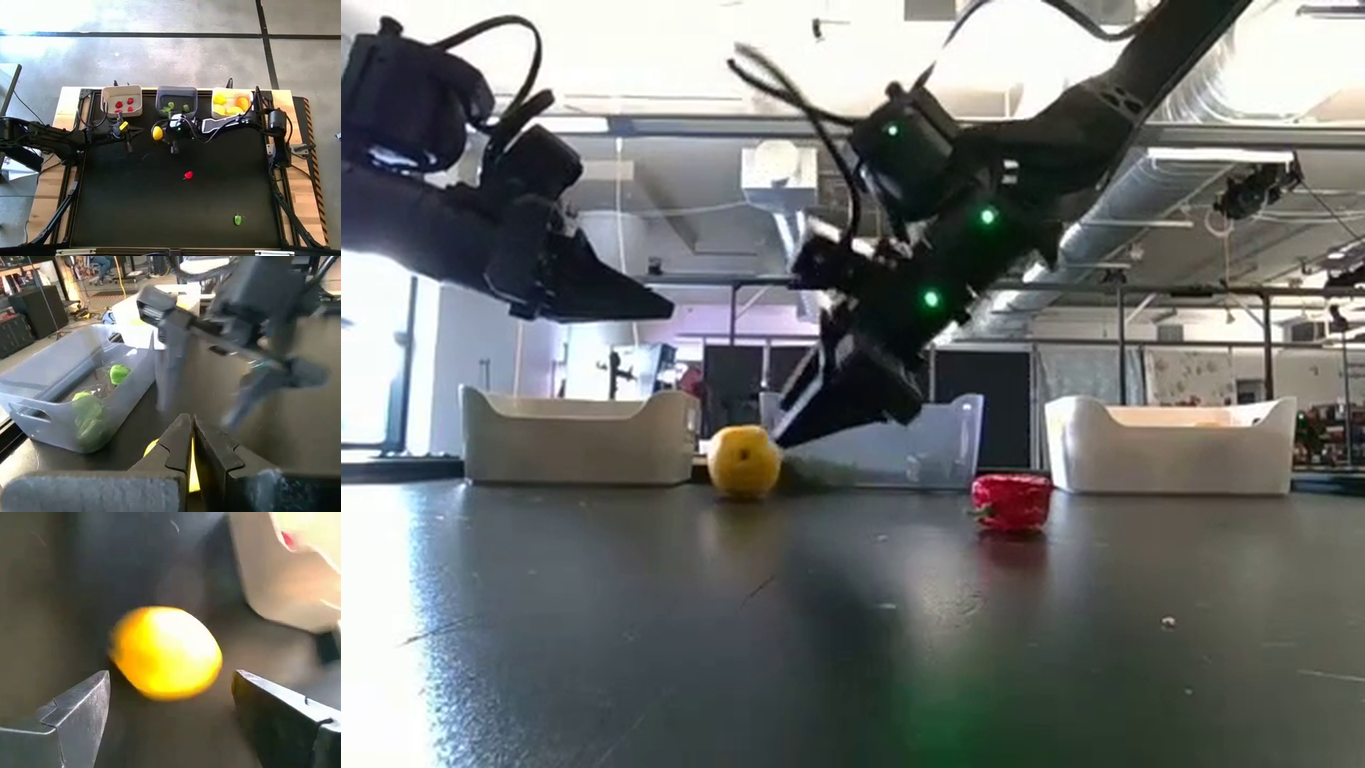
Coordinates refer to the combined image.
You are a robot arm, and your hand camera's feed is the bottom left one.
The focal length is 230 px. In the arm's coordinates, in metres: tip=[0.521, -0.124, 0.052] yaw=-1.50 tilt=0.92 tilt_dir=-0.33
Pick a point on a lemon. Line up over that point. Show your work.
Lemon: at (164, 653)
Where the gripper would land: (171, 682)
Error right in the image ≈ -0.006 m
Error up in the image ≈ 0.012 m
Image right, in the arm's axes = (cos(yaw), sin(yaw)) = (cos(-1.50), sin(-1.50)) = (0.071, -0.997)
Image up, in the arm's axes = (-sin(yaw), cos(yaw)) = (0.997, 0.071)
Move = error right · image right + error up · image up = -0.006 · (0.071, -0.997) + 0.012 · (0.997, 0.071) = (0.012, 0.007) m
Goal = tip + move = (0.521, -0.124) + (0.012, 0.007) = (0.533, -0.117) m
Length of the move = √(0.012² + 0.007²) = 0.014 m
Lined up already (within 0.02 m)? 0.014 < 0.02, so yes
